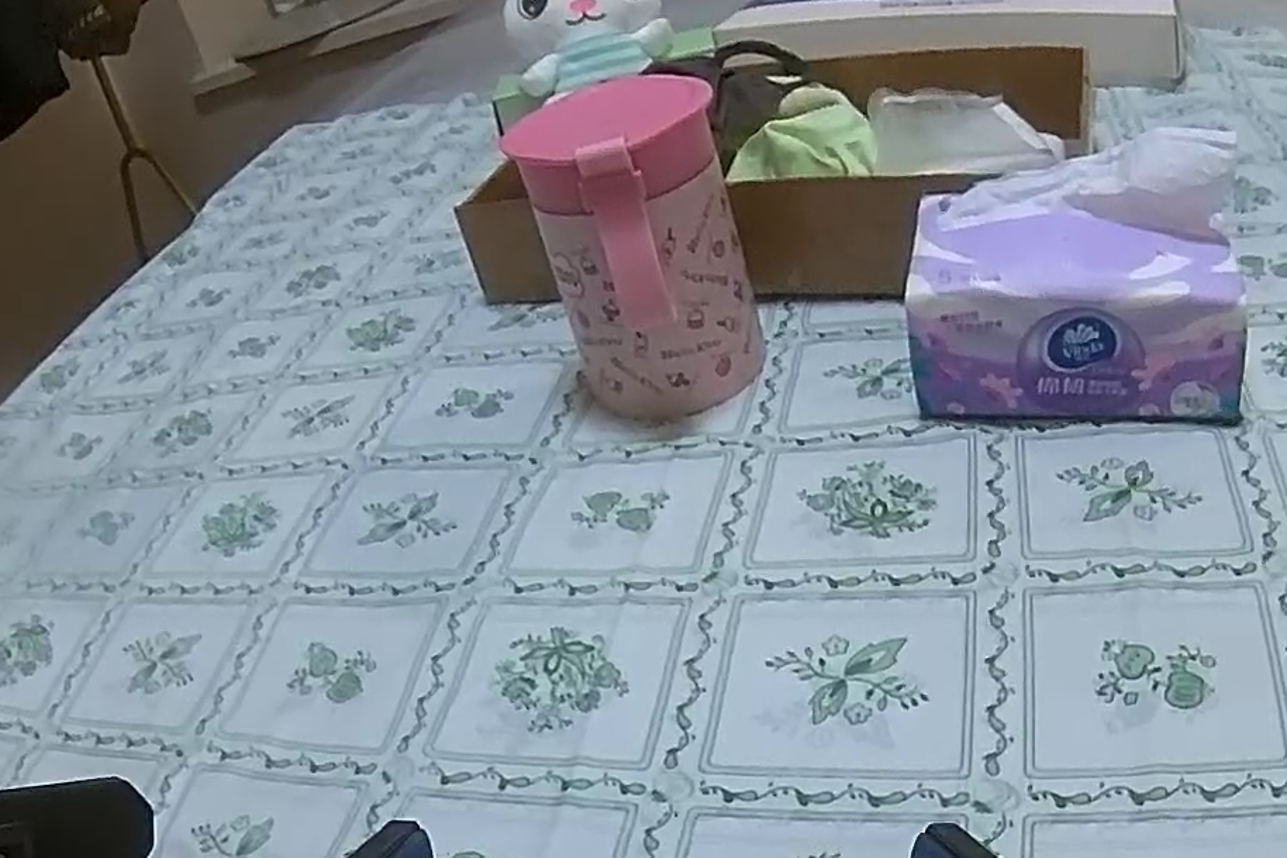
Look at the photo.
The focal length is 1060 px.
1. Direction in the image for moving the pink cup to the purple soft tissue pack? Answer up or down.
Down.
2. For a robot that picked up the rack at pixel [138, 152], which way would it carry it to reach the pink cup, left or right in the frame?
Right.
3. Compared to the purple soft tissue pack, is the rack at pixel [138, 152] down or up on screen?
Up.
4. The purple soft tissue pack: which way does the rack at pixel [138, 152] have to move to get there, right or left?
Right.
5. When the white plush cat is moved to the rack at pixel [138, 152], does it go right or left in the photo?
Left.
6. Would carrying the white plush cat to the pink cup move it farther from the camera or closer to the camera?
Closer.
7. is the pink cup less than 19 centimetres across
Yes.
